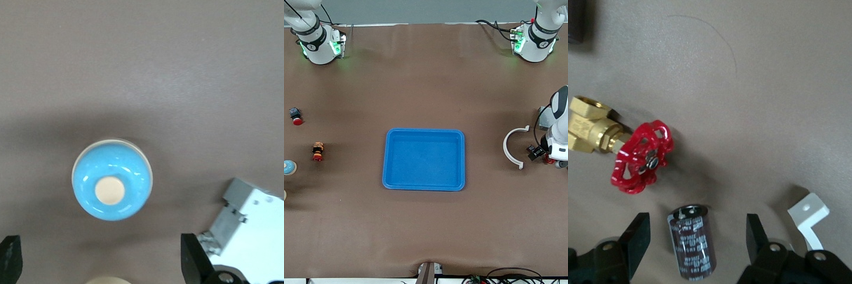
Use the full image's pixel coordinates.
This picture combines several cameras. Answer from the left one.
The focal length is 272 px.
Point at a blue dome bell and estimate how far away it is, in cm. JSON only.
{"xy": [112, 188], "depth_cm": 18.4}
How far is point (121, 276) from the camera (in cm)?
23.3
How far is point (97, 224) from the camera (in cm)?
22.9
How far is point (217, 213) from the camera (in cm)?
22.5
